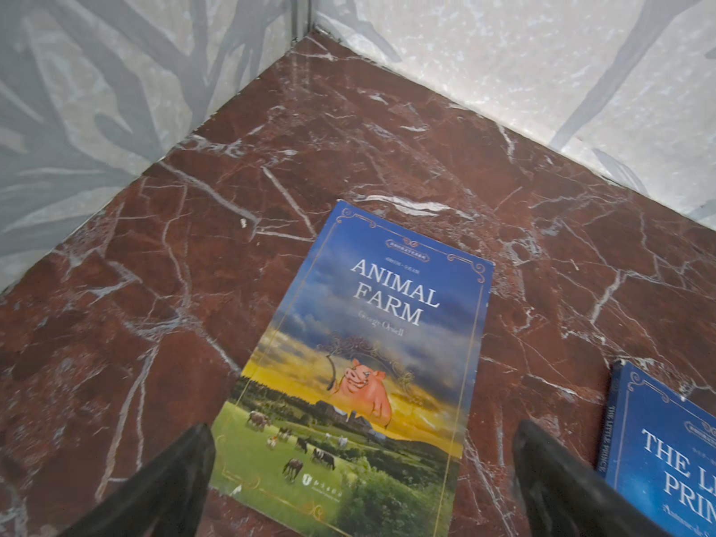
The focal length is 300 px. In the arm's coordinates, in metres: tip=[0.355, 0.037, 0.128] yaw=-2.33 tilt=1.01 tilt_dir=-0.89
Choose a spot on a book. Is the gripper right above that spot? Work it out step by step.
Book: at (338, 429)
Spot straight below the gripper: (327, 444)
Gap right in the picture ≈ 0.006 m
Gap up in the picture ≈ 0.008 m
Picture right, in the arm's axes = (cos(yaw), sin(yaw)) = (cos(-2.33), sin(-2.33)) = (-0.688, -0.725)
Picture up, in the arm's axes = (-sin(yaw), cos(yaw)) = (0.725, -0.688)
Move = gap right × picture right + gap up × picture up = 0.006 × (-0.688, -0.725) + 0.008 × (0.725, -0.688) = (0.002, -0.010) m
Goal = tip + move = (0.355, 0.037) + (0.002, -0.010) = (0.357, 0.027) m
Distance to move = √(0.002² + (-0.010)²) = 0.010 m
Lined up (within 0.02 m)? 0.010 < 0.02, so yes
